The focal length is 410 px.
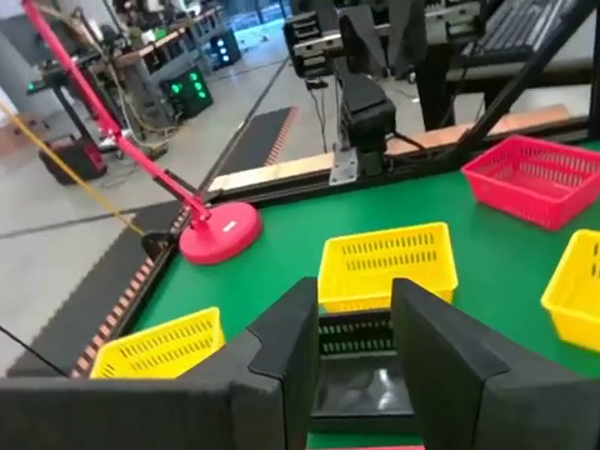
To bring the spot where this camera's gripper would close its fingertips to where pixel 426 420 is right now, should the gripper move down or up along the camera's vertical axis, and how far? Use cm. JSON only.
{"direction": "down", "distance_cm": 2.0}

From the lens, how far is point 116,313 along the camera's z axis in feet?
7.035

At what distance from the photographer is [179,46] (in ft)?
17.745

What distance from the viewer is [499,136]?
2.232 feet

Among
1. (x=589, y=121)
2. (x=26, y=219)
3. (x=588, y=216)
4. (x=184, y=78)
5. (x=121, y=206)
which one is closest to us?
(x=588, y=216)

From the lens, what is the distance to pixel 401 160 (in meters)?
0.706

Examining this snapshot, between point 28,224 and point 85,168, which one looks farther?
point 85,168

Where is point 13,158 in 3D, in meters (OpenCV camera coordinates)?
(-3.799, -0.886, 5.550)

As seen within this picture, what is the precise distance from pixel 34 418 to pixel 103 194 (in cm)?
409.0

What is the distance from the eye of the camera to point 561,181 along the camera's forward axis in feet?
1.763

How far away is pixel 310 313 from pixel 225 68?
6496 millimetres

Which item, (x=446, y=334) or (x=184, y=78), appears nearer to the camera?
(x=446, y=334)

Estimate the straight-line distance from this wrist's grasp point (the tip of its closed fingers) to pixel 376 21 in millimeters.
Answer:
331

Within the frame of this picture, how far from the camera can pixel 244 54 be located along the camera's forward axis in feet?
20.270

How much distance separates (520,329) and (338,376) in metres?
0.191

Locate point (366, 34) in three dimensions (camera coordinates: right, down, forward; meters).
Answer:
(0.057, -0.161, 0.341)

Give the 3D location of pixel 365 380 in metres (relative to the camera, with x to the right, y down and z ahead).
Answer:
(0.066, 0.156, 0.400)

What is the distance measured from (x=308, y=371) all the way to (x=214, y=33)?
6.340 m

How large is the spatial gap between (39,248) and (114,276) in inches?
44.36

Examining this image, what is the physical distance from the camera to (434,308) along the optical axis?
3.25 inches

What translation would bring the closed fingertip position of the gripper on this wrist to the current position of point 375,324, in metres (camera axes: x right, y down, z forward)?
(0.061, 0.081, 0.298)

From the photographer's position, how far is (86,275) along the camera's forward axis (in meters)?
2.569

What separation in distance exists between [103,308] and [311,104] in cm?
259.6

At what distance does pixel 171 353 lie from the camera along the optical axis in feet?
1.654

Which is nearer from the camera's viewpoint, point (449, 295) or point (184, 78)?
point (449, 295)

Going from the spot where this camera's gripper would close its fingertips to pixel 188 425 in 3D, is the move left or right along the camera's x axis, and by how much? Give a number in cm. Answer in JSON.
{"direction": "left", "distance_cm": 2.6}

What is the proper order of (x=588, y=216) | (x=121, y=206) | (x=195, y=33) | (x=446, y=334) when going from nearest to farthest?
(x=446, y=334) < (x=588, y=216) < (x=121, y=206) < (x=195, y=33)
